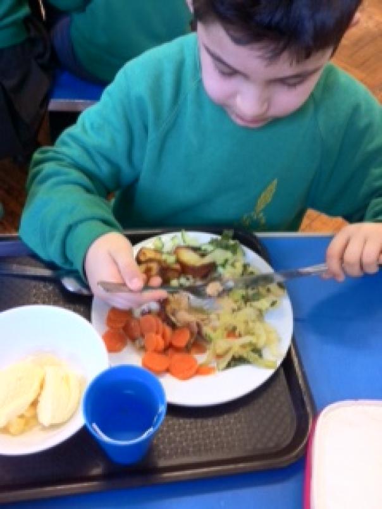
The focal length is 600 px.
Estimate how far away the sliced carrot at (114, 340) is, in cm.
71.8
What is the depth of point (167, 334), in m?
0.73
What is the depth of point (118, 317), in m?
0.73
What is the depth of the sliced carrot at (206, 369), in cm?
71.5
